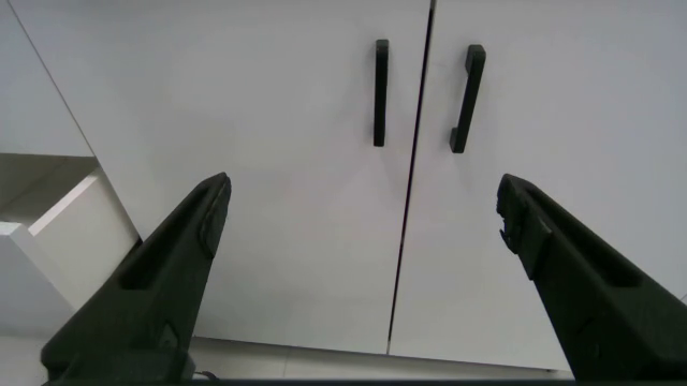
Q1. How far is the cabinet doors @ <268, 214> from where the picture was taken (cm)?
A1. 49.3 centimeters

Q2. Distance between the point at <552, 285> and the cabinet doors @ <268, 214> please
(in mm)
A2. 428 millimeters

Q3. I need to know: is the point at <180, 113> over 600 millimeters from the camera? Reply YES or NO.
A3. NO

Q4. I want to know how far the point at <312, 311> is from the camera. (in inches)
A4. 25.4 inches

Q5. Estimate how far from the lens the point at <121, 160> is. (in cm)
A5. 44.4 centimeters

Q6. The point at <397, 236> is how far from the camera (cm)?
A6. 50.9 centimeters

